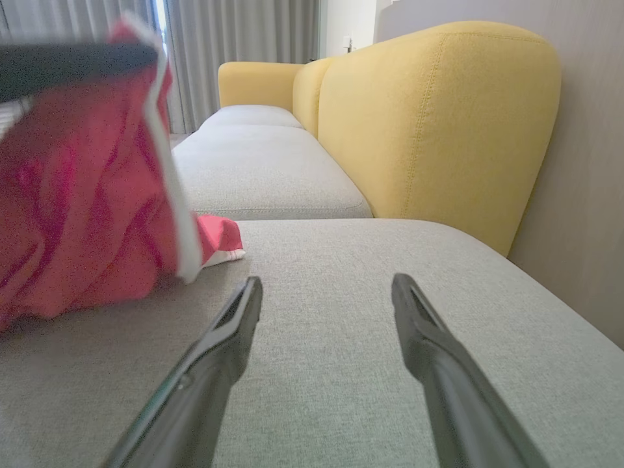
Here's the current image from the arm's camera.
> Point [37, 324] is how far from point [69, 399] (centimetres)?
9.3 cm
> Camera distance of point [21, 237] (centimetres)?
19.5 cm
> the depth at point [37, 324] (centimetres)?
25.4 cm
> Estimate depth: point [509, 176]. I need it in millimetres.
634 mm
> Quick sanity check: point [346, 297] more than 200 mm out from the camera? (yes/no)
yes
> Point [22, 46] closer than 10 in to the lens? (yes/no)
yes
